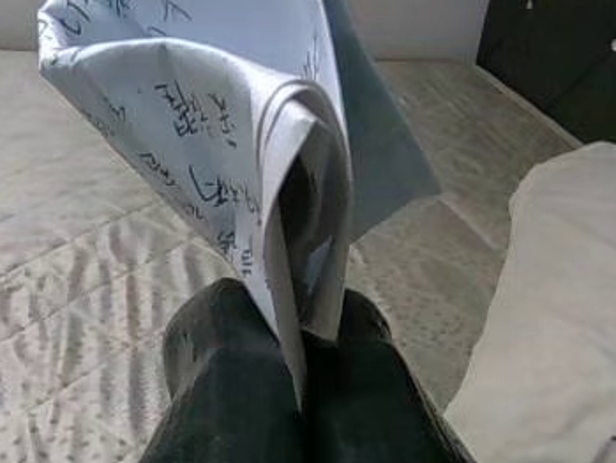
For this image, is the point at (36, 414) less than 100 centimetres away from the camera? (Y/N) Answer: Y.
depth of the point at (166, 283)
Round it. Answer: ~77 centimetres.
Tell me which of the point at (191, 276) and the point at (339, 442) is more distant from the lens. Answer: The point at (191, 276).
Which has the larger distance to the camera, the point at (502, 193) or the point at (142, 234)? Answer: The point at (502, 193).
What's the distance to the point at (546, 315) from the camera position? Round it. Answer: ~62 centimetres.
Give an estimate of the distance between the point at (36, 414) and the point at (166, 283). Round it. Answer: ~23 centimetres.
The point at (502, 193) and the point at (546, 315): distance? Round it. Answer: ~49 centimetres.
